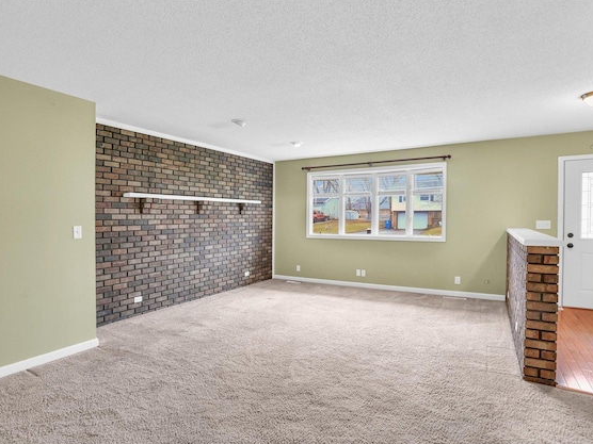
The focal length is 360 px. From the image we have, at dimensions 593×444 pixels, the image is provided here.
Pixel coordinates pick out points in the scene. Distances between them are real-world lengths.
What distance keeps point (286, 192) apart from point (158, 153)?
113 inches

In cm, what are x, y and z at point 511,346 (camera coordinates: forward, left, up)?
(355, -207, -120)

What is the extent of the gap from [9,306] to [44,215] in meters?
0.78

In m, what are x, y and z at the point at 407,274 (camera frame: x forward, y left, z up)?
(6.02, -1.83, -0.86)

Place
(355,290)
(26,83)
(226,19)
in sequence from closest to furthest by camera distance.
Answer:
1. (226,19)
2. (26,83)
3. (355,290)

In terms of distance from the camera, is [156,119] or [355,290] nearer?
[156,119]

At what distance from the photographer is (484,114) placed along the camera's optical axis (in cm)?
401

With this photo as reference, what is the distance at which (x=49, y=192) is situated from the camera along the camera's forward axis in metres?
3.07

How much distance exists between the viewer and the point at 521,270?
331cm

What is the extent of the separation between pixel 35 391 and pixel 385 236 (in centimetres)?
509

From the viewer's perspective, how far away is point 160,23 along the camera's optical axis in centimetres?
208

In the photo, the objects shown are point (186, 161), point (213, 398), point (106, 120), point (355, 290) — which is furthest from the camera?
point (355, 290)

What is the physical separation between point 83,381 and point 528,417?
311cm

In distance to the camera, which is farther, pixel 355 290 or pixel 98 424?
pixel 355 290

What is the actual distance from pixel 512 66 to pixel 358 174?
12.6 ft

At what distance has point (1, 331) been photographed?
9.06 ft

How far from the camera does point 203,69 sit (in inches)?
108

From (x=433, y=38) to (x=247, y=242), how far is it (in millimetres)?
4836

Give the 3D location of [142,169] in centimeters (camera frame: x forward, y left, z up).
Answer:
(455, 197, 67)

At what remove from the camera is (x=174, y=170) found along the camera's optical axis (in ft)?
16.5

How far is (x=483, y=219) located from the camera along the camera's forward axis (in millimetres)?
5456

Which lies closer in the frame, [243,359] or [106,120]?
[243,359]

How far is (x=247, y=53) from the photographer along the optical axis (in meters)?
2.47
